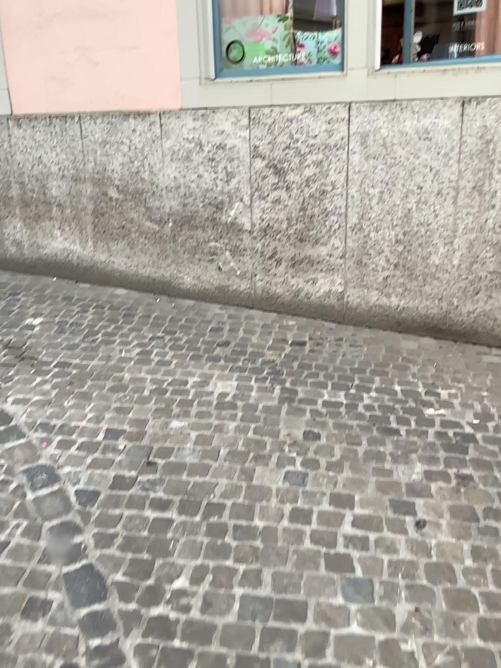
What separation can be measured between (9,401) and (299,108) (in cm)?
232

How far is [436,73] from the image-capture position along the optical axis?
134 inches

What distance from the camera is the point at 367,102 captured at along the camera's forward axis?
3.57 metres

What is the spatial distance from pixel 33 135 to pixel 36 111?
0.54ft

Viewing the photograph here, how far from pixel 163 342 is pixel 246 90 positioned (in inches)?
64.4

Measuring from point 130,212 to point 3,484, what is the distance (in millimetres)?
2420

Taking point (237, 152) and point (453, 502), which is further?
point (237, 152)

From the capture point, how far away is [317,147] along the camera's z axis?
3.75 m

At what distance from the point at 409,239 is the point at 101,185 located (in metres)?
2.14

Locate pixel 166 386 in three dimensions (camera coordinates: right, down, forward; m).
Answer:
(-0.42, 0.26, 3.14)

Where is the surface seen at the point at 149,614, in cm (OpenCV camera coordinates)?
(-30, 82, 187)

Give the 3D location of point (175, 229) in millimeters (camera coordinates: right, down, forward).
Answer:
(-511, -709, 4270)

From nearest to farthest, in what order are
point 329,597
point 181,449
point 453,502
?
point 329,597
point 453,502
point 181,449

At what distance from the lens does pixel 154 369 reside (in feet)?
10.9

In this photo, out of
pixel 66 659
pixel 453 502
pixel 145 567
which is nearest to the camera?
pixel 66 659

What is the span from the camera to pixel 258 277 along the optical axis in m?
4.14

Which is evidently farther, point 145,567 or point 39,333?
point 39,333

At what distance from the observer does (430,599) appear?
1.88 metres

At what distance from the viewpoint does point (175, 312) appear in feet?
13.4

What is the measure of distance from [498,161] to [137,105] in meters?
2.28

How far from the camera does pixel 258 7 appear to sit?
4.02 metres

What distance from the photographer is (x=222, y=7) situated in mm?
3986

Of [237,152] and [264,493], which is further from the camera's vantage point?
[237,152]
